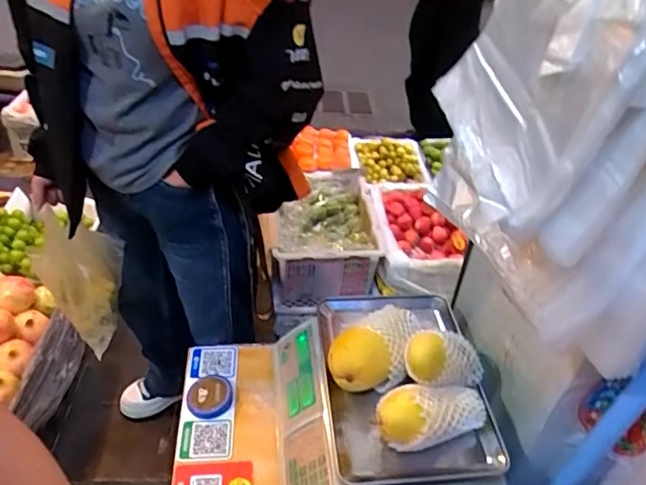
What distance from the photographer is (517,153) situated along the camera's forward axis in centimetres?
58.6

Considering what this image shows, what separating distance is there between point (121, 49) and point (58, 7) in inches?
5.02

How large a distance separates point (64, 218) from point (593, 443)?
3.327ft

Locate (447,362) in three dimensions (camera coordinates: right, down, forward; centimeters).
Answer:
(17.5, 16.9, 75.8)

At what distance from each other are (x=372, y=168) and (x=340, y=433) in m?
1.471

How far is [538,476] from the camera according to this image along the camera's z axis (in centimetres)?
85.3

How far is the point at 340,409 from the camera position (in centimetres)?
83.0

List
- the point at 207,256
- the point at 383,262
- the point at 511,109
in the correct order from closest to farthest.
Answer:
1. the point at 511,109
2. the point at 207,256
3. the point at 383,262

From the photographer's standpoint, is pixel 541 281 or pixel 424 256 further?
pixel 424 256

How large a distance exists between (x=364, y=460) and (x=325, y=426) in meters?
0.078

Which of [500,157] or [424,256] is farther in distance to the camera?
[424,256]

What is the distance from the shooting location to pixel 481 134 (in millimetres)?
630

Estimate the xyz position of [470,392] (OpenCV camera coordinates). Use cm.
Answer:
(21.4, 21.8, 77.9)

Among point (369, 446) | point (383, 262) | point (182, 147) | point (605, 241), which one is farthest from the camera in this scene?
point (383, 262)

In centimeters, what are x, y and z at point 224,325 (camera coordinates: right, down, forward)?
(-22.2, 18.7, 121.3)

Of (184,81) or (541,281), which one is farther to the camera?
(184,81)

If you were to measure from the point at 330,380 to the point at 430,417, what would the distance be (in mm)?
166

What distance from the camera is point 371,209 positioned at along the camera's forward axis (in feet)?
5.176

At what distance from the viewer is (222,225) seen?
3.339 ft

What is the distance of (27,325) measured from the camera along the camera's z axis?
1.453 metres

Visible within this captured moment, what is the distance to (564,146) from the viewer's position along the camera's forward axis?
49.3 cm

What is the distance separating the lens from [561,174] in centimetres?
51.4

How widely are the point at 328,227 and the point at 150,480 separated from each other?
2.902 ft
